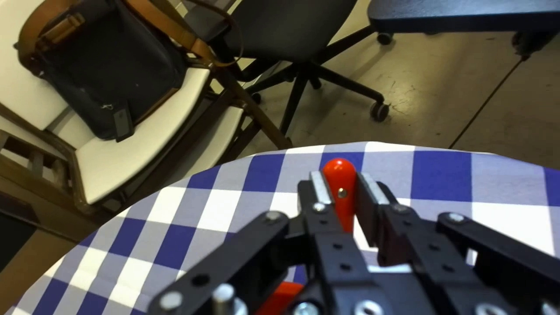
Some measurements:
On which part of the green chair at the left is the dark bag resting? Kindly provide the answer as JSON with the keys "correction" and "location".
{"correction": "The chair is not green; it has a cream or white seat and a brown frame.", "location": "The bag is resting on the seat."}

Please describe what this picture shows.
A black mechanical gripper holds a red, rounded object above a table covered with a blue and white checkered cloth, with chairs and a dark bag in the background.

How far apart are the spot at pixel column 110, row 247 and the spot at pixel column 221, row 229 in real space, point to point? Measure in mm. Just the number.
160

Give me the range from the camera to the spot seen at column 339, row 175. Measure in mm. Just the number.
162

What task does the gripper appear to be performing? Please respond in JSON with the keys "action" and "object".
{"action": "grasping or holding", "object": "a red item with a rounded end, between the gripper's jaws"}

